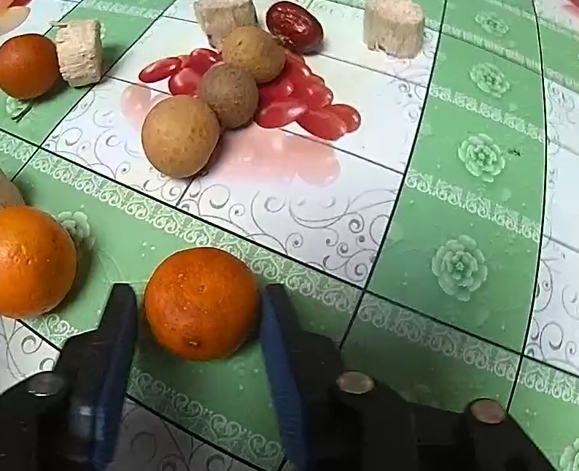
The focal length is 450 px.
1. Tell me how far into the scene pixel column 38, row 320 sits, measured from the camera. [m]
Close to 0.125 meters.
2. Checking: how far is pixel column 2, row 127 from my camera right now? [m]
It's about 0.165 meters away.
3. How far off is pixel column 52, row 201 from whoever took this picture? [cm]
14.8 centimeters from the camera.
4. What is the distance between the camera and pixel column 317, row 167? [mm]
The camera is 158 millimeters from pixel column 317, row 167.
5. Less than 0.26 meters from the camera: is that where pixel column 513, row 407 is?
Yes.
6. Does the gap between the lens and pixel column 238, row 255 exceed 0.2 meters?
No.
